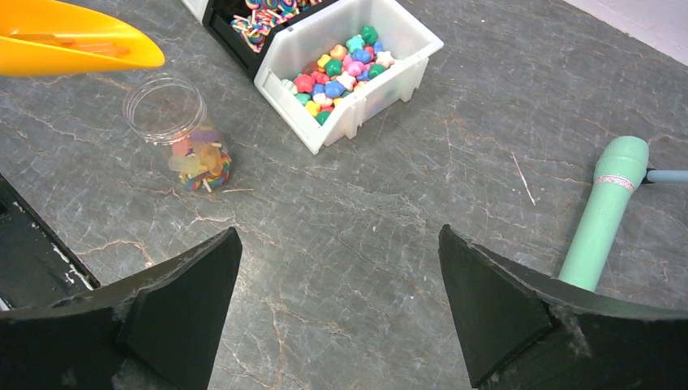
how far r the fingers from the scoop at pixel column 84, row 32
242 millimetres
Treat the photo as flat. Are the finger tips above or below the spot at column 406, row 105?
Below
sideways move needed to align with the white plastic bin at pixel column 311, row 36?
Left: 33 millimetres
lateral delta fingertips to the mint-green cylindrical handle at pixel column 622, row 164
Right: 304 millimetres
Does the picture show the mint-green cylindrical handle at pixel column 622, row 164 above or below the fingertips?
Above
